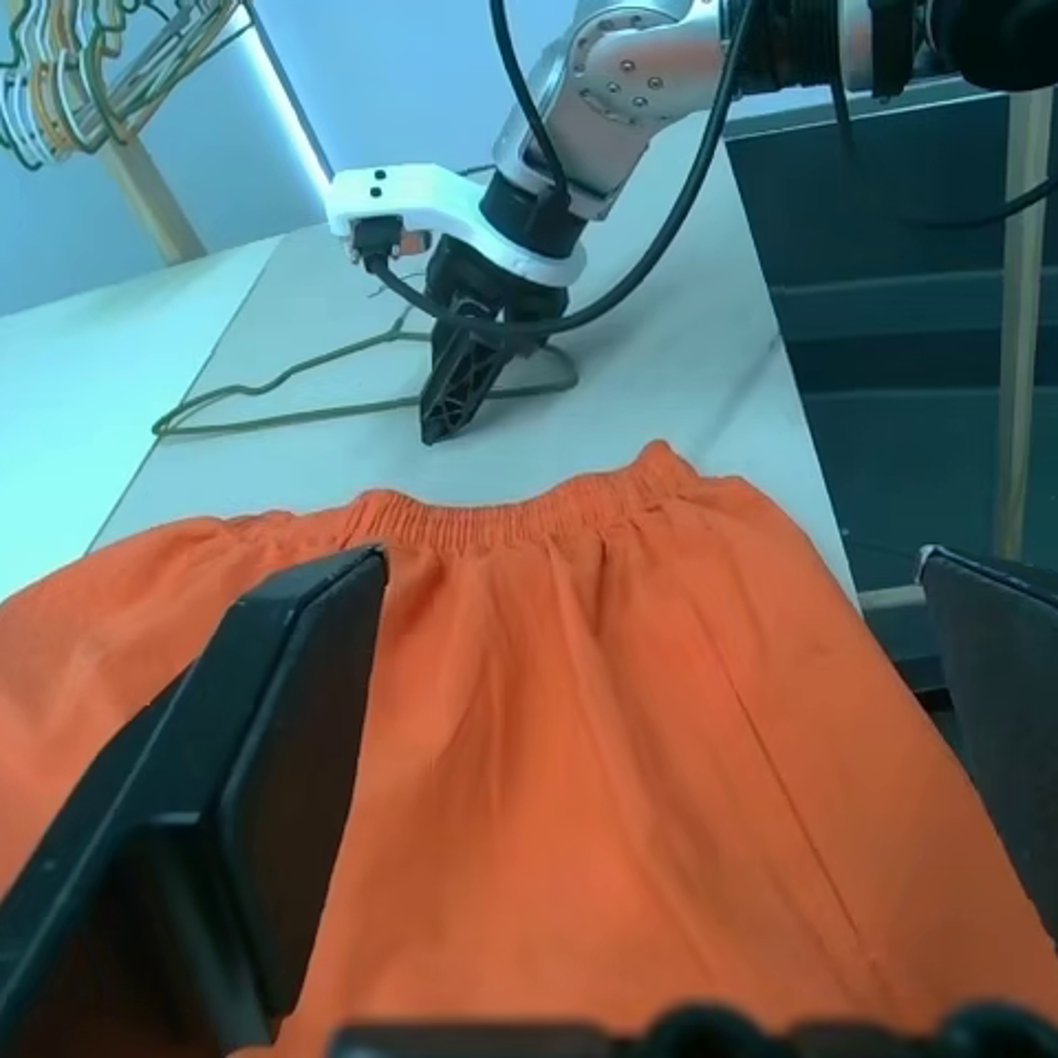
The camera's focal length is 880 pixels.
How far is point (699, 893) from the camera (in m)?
0.230
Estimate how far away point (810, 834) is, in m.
0.238
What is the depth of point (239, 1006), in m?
0.067
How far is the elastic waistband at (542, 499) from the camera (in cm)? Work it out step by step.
Real span ≈ 15.1 cm
Edge pixels: (348, 534), (696, 473)
Apparent span = √((696 - 348)² + (534 - 473)²) = 353 px
Distance = focal length · real span / apparent span = 880 · 15.1 / 353 = 37.6 cm
